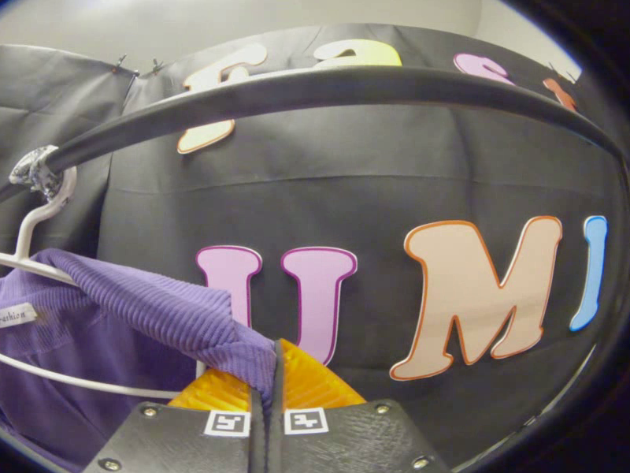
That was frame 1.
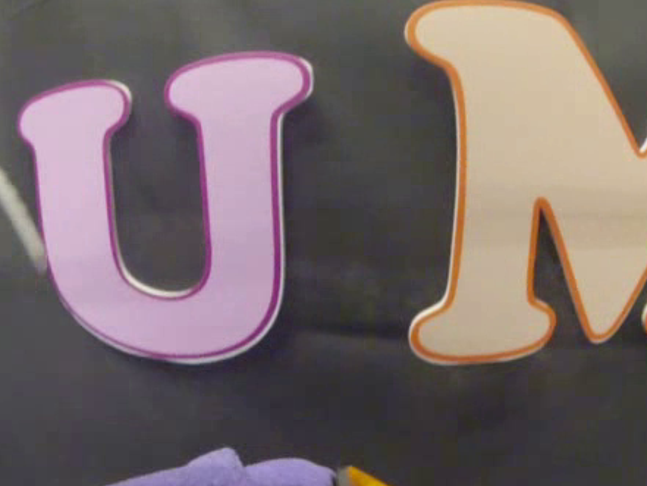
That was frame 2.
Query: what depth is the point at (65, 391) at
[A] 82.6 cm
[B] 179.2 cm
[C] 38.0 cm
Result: C
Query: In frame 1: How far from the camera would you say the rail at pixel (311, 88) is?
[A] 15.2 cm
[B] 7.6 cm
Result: B
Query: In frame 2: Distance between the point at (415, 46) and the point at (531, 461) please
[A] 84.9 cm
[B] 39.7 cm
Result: B
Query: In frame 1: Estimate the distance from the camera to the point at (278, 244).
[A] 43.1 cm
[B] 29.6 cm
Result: A
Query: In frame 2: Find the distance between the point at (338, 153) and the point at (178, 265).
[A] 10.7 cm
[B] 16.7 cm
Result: B
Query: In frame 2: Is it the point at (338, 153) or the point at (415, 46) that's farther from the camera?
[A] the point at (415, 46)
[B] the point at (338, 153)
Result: B
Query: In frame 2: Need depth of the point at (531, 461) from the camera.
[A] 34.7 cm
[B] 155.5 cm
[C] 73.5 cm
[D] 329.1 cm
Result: A
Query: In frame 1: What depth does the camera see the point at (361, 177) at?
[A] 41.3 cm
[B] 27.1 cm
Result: A
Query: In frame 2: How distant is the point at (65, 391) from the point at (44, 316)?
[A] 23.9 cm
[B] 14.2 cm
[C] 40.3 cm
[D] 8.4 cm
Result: D
